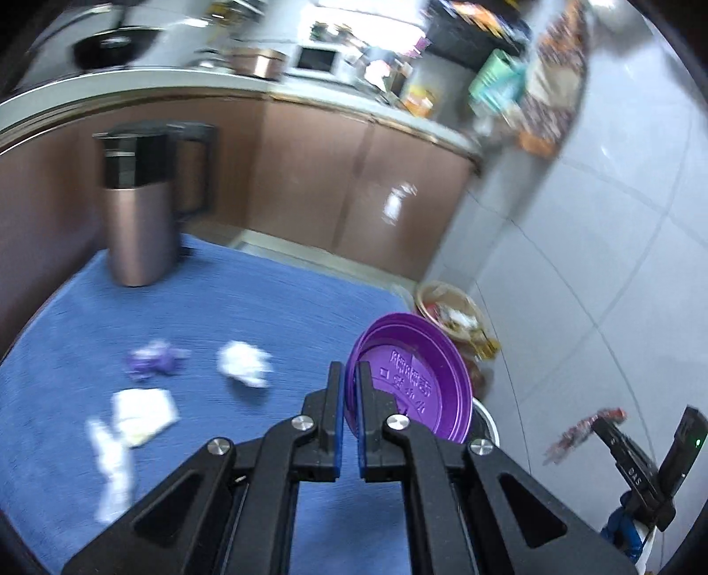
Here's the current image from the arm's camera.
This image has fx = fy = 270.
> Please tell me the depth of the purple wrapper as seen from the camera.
9.6 in
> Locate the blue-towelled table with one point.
<275, 301>
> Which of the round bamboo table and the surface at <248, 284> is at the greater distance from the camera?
This image doesn't seem to have a round bamboo table in it.
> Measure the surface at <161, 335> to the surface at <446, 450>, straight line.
14.1 in
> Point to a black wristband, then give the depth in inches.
I can't tell, because I don't see any black wristband.
